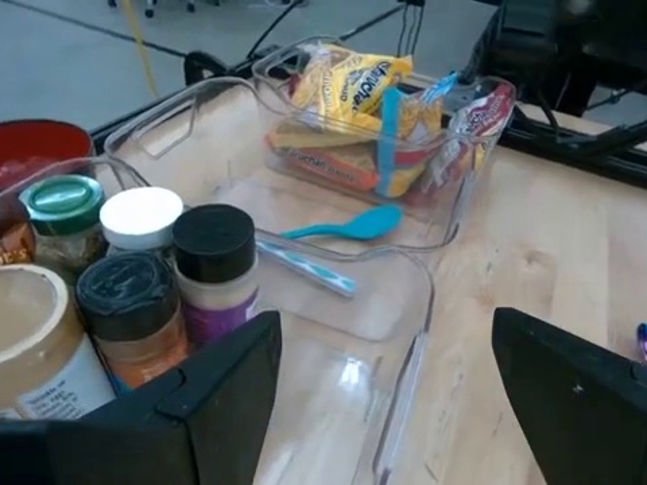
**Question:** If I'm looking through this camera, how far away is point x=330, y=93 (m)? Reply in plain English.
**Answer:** Along the camera's viewing axis, point x=330, y=93 is 0.435 metres out.

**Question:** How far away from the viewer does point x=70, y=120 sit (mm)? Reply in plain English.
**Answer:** The distance between the lens and point x=70, y=120 is 2263 millimetres.

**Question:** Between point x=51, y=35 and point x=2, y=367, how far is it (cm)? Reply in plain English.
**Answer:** Going straight from point x=2, y=367 to point x=51, y=35 covers 376.8 centimetres.

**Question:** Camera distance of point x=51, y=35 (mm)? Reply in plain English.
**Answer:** Seen from the camera, point x=51, y=35 lies at a depth of 3138 millimetres.

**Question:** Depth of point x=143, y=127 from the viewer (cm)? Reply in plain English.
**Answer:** From the lens, point x=143, y=127 is about 53.7 centimetres away.

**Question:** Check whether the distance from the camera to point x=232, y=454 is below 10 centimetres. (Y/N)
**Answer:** Y.

